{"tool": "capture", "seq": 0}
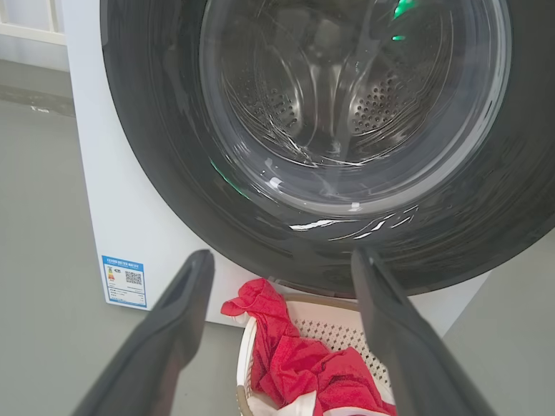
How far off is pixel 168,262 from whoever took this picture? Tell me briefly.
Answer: About 567 mm from the camera.
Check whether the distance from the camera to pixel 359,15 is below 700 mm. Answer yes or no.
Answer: Yes
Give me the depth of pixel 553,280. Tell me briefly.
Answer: Pixel 553,280 sits about 988 mm away.
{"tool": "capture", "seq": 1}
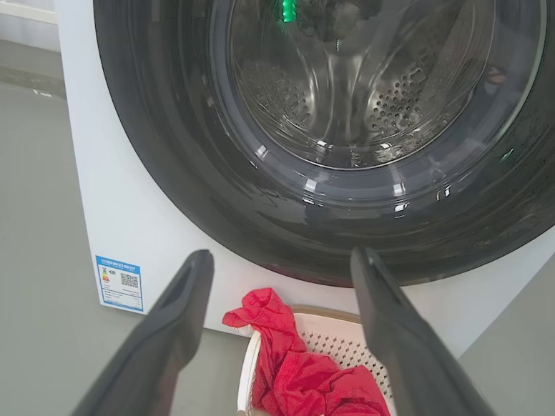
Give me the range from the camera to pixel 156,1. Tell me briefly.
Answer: Pixel 156,1 sits about 316 mm away.
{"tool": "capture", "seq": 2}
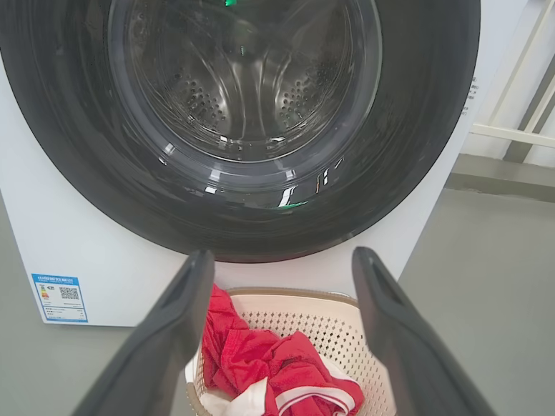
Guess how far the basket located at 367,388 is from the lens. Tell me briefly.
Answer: Close to 552 mm.
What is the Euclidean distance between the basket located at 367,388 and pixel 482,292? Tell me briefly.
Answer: Just about 542 mm.
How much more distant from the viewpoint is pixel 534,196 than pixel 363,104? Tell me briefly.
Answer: That's about 1108 mm.
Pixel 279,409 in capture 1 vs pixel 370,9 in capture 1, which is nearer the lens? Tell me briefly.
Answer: The closer one is pixel 370,9 in capture 1.
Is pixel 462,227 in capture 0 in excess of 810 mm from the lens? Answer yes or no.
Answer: No
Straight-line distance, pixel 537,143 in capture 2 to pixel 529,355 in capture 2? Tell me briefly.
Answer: Close to 1203 mm.
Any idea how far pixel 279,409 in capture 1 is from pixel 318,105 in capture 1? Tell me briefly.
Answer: I get 405 mm.
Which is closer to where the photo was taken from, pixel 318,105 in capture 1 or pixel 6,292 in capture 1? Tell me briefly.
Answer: Should be pixel 318,105 in capture 1.
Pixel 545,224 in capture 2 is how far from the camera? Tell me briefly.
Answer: Roughly 1342 mm from the viewpoint.
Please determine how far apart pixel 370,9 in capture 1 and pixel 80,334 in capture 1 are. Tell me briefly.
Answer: Roughly 624 mm.
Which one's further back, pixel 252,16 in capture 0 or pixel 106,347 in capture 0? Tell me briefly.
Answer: That's pixel 106,347 in capture 0.
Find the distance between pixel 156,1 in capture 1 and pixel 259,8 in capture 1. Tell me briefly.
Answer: Straight line: 96 mm.
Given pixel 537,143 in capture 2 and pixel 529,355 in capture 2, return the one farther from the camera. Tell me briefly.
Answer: That would be pixel 537,143 in capture 2.
